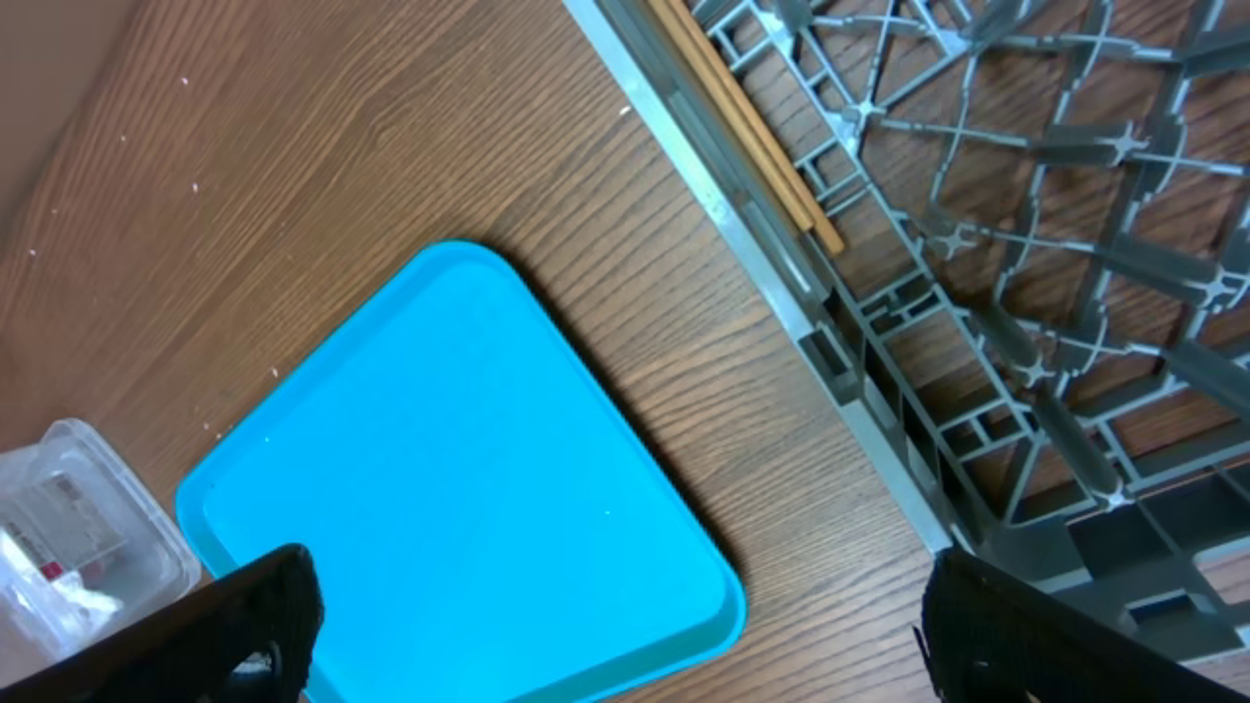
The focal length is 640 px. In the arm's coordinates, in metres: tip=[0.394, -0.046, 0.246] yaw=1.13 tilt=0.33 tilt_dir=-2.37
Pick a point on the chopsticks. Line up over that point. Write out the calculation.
Chopsticks: at (752, 135)
Going straight down, the gripper lands at: (775, 272)
Gap right in the picture ≈ -0.014 m
Gap up in the picture ≈ 0.067 m
Picture right, in the arm's axes = (cos(yaw), sin(yaw)) = (cos(1.13), sin(1.13)) = (0.427, 0.904)
Picture up, in the arm's axes = (-sin(yaw), cos(yaw)) = (-0.904, 0.427)
Move = gap right × picture right + gap up × picture up = -0.014 × (0.427, 0.904) + 0.067 × (-0.904, 0.427) = (-0.067, 0.016) m
Goal = tip + move = (0.394, -0.046) + (-0.067, 0.016) = (0.327, -0.030) m
Length of the move = √((-0.067)² + 0.016²) = 0.069 m
Already lined up (within 0.02 m)? 0.069 ≥ 0.02, so no
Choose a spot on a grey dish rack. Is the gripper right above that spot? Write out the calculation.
Grey dish rack: at (1016, 274)
Going straight down, the gripper lands at: (775, 272)
Gap right in the picture ≈ 0.107 m
Gap up in the picture ≈ 0.008 m
Picture right, in the arm's axes = (cos(yaw), sin(yaw)) = (cos(1.13), sin(1.13)) = (0.427, 0.904)
Picture up, in the arm's axes = (-sin(yaw), cos(yaw)) = (-0.904, 0.427)
Move = gap right × picture right + gap up × picture up = 0.107 × (0.427, 0.904) + 0.008 × (-0.904, 0.427) = (0.038, 0.100) m
Goal = tip + move = (0.394, -0.046) + (0.038, 0.100) = (0.432, 0.054) m
Length of the move = √(0.038² + 0.100²) = 0.107 m
Lined up (within 0.02 m)? 0.107 ≥ 0.02, so no
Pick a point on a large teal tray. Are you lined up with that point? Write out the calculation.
Large teal tray: at (450, 469)
Going straight down, the gripper lands at: (775, 272)
Gap right in the picture ≈ -0.206 m
Gap up in the picture ≈ -0.150 m
Picture right, in the arm's axes = (cos(yaw), sin(yaw)) = (cos(1.13), sin(1.13)) = (0.427, 0.904)
Picture up, in the arm's axes = (-sin(yaw), cos(yaw)) = (-0.904, 0.427)
Move = gap right × picture right + gap up × picture up = -0.206 × (0.427, 0.904) + (-0.150) × (-0.904, 0.427) = (0.048, -0.250) m
Goal = tip + move = (0.394, -0.046) + (0.048, -0.250) = (0.442, -0.296) m
Length of the move = √(0.048² + (-0.250)²) = 0.255 m
Lined up (within 0.02 m)? 0.255 ≥ 0.02, so no
